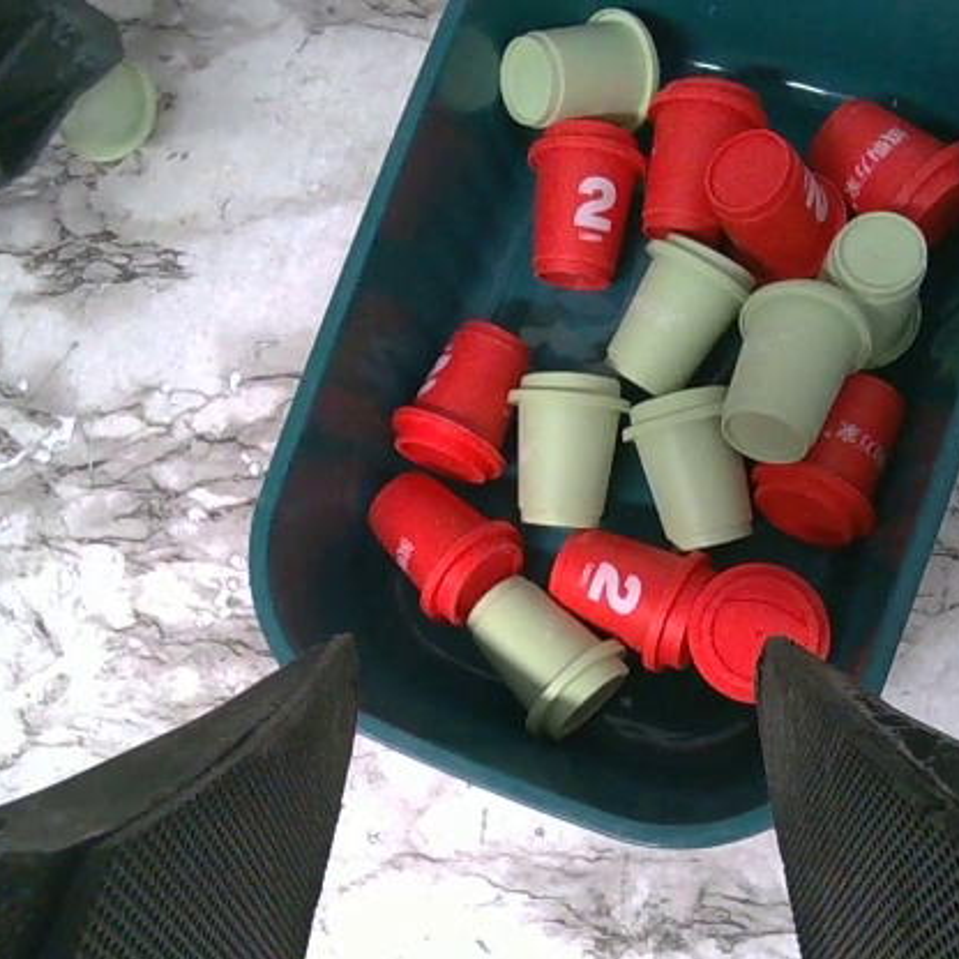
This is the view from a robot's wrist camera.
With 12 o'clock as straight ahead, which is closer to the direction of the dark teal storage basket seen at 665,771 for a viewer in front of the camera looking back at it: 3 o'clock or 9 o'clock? 9 o'clock.
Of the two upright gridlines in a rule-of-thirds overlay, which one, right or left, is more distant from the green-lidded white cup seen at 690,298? Left.
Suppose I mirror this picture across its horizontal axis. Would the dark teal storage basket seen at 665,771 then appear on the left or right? Right.
